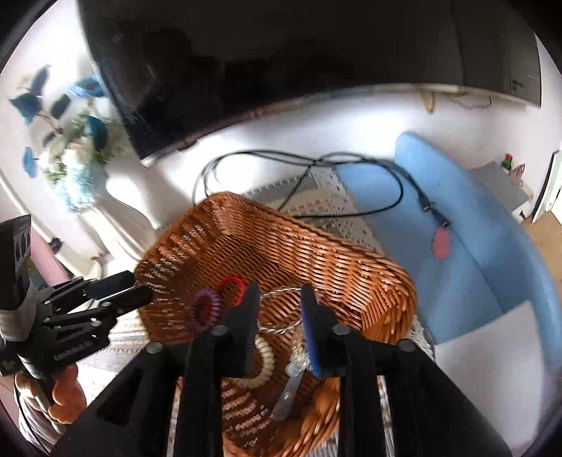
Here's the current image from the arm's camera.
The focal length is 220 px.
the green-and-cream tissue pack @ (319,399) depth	not in frame
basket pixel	(316,253)
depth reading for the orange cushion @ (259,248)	no orange cushion in view
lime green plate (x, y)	not visible
